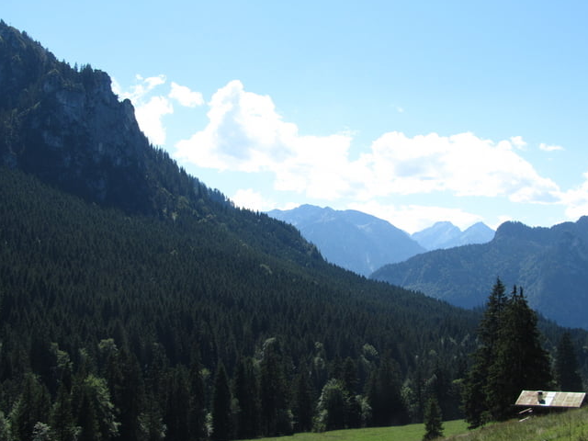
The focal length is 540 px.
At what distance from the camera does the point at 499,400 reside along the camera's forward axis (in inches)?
1908

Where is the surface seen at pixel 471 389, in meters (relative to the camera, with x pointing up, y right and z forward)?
(-18.57, 19.56, 57.70)

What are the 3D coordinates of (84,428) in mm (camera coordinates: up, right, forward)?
(-29518, -29503, 75498)

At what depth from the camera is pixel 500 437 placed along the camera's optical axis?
2735 centimetres

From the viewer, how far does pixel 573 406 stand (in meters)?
40.8

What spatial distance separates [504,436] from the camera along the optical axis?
2690 cm

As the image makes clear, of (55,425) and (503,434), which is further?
(55,425)

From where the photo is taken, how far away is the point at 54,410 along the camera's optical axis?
7548cm

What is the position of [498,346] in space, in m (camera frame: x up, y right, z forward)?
(-12.37, 19.98, 51.37)

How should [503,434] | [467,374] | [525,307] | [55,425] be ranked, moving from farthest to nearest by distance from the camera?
[55,425] > [467,374] > [525,307] > [503,434]

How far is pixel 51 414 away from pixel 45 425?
2618 millimetres

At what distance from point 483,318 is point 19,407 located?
64.9 m

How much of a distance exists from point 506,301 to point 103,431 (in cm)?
6005

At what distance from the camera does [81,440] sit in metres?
75.1

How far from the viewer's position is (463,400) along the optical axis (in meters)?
60.4

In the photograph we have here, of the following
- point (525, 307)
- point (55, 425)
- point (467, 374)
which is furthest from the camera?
point (55, 425)

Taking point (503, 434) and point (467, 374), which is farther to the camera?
point (467, 374)

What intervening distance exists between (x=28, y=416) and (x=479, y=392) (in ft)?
199

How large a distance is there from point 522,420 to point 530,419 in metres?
1.77

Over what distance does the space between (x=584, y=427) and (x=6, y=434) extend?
71003 millimetres

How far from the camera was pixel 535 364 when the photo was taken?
47.8m

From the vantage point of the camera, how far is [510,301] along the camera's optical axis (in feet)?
171
